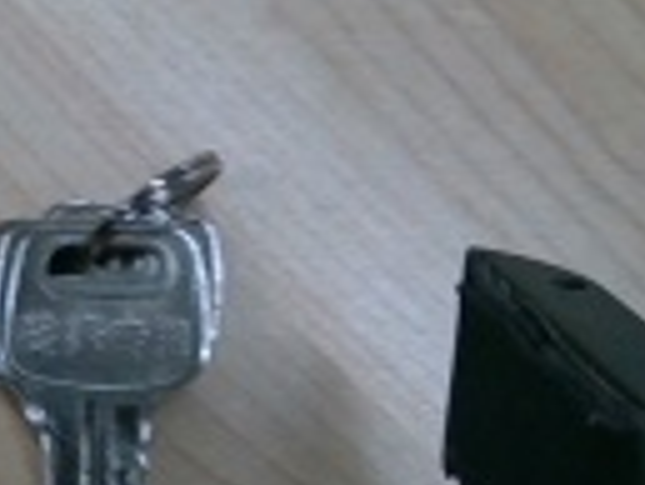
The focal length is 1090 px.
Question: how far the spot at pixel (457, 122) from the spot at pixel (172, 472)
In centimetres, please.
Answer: Approx. 5.9 cm

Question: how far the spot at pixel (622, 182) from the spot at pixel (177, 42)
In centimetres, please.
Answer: Approx. 6.0 cm

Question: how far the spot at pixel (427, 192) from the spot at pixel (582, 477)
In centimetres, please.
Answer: Approx. 6.7 cm

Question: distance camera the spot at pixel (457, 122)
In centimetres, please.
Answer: Approx. 14.8 cm

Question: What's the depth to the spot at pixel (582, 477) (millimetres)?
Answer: Approx. 83 mm

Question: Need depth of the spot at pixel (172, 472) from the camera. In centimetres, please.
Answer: Approx. 13.2 cm

